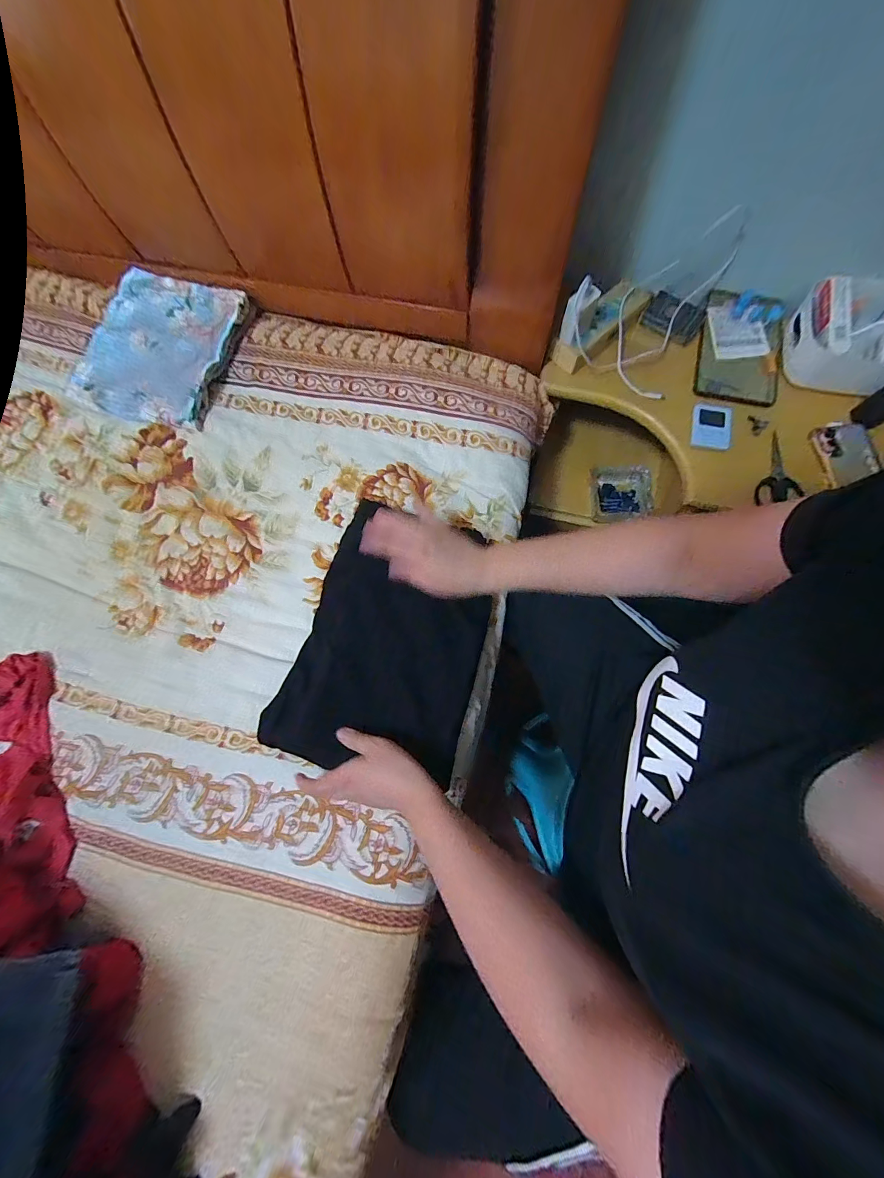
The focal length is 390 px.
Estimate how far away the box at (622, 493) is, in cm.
71.7
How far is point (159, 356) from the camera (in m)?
0.573
